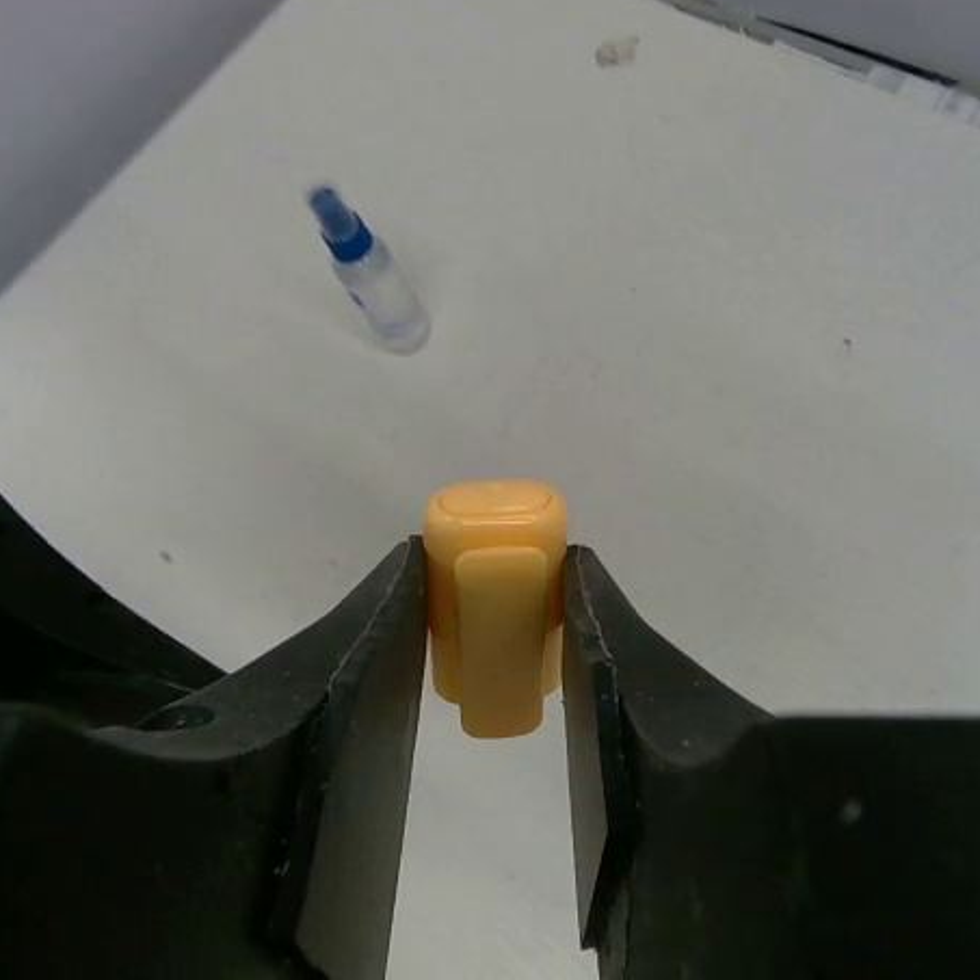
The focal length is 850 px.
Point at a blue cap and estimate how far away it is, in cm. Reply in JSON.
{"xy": [347, 234], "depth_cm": 42.2}
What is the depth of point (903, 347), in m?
0.461
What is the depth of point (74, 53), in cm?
59.0
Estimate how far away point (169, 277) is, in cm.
57.2
